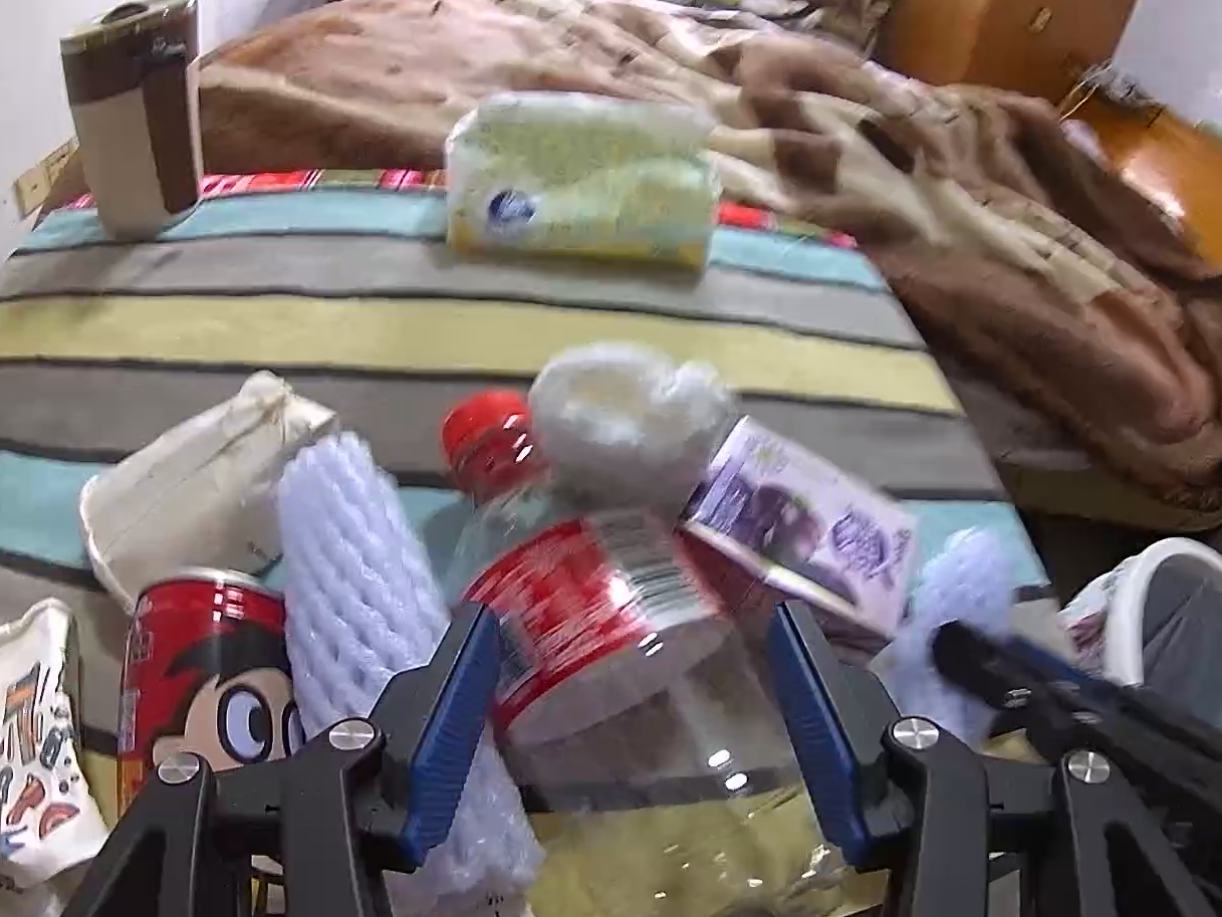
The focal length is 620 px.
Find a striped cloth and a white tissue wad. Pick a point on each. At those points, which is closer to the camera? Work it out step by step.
Striped cloth: pixel (345, 354), depth ≈ 22.7 cm
White tissue wad: pixel (627, 414), depth ≈ 12.5 cm
Compare the depths: 12.5 < 22.7
Closer: white tissue wad
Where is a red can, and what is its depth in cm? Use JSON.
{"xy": [200, 685], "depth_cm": 9.5}
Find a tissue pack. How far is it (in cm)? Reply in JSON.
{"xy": [581, 183], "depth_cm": 28.7}
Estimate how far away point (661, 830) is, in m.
0.142
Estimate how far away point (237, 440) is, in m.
0.149
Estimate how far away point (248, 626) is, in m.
0.110
